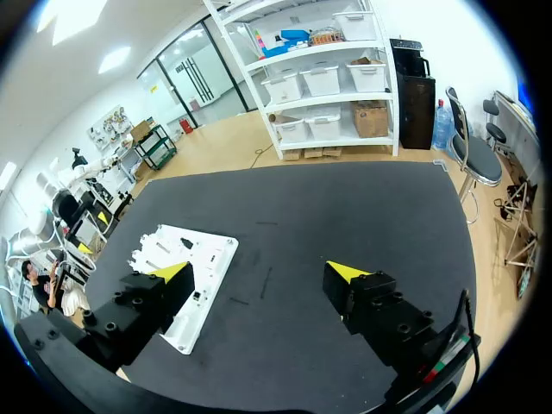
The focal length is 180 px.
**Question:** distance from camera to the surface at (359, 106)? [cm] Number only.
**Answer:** 114.4

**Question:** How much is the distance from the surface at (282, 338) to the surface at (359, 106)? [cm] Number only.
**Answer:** 149.9

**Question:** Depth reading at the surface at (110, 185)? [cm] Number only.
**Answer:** 275.5

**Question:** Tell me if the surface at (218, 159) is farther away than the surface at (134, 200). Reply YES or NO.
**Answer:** YES

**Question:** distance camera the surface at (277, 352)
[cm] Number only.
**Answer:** 19.2

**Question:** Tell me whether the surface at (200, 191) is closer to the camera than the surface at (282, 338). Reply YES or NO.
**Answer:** NO

